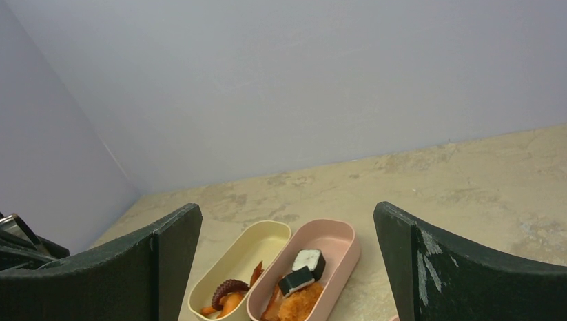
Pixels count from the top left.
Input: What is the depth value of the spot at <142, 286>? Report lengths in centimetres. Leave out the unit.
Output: 8.9
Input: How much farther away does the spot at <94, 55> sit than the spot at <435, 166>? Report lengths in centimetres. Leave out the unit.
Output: 20.1
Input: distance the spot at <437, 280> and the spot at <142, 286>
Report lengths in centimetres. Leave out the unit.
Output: 8.8
